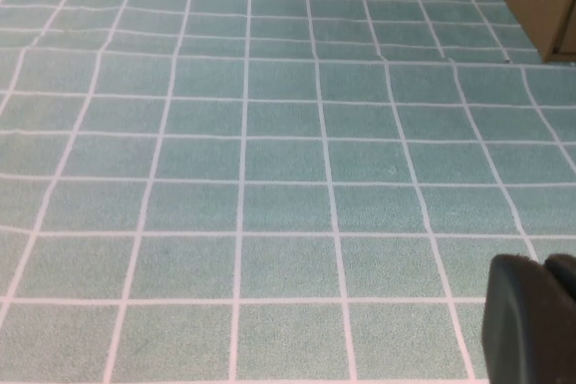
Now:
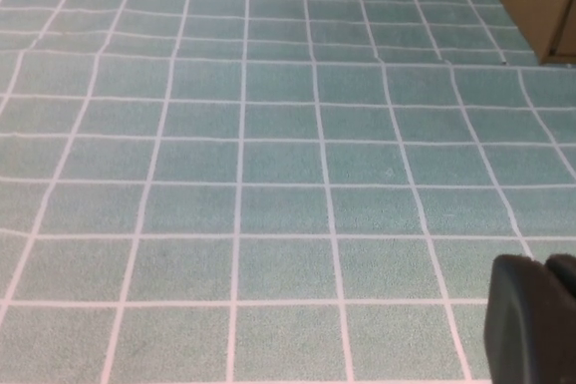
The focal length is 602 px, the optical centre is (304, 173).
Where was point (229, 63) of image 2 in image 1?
[232, 60]
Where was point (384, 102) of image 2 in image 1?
[386, 100]
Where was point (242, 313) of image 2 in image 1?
[245, 311]
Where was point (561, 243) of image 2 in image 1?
[565, 242]
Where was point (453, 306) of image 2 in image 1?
[457, 305]
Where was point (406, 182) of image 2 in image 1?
[409, 180]
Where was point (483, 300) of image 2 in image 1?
[484, 299]
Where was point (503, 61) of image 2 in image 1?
[507, 59]
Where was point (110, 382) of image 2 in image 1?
[112, 380]
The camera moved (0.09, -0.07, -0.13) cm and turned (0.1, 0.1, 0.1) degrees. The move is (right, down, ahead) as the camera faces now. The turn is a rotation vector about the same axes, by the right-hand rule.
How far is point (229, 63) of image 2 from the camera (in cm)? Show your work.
In image 1: (232, 60)
Lens distortion: small
Corrected for the turn = (232, 60) rotated by (-0.1, -0.1, -0.1) degrees = (231, 61)
Disparity in x = 231 - 229 = 2 px, too small to triangulate
Depth by eye: about 40.7 cm
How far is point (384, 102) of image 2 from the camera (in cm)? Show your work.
In image 1: (386, 100)
Lens distortion: small
Corrected for the turn = (386, 100) rotated by (-0.1, -0.1, -0.1) degrees = (385, 101)
Disparity in x = 385 - 384 = 1 px, too small to triangulate
Depth by eye: about 38.4 cm
